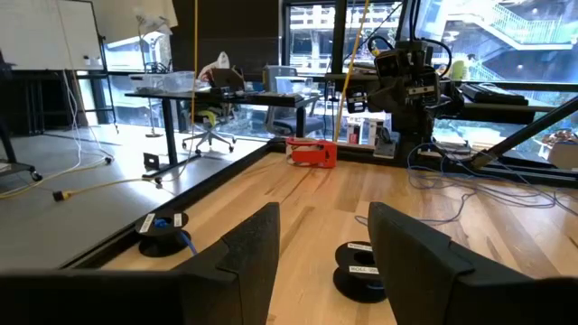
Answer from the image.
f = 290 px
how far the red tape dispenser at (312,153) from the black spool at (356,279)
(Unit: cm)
40.9 centimetres
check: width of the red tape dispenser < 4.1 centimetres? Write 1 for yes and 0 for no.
0
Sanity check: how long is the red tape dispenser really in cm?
12.1 centimetres
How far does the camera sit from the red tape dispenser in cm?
69.8 centimetres
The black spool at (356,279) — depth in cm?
32.0 centimetres
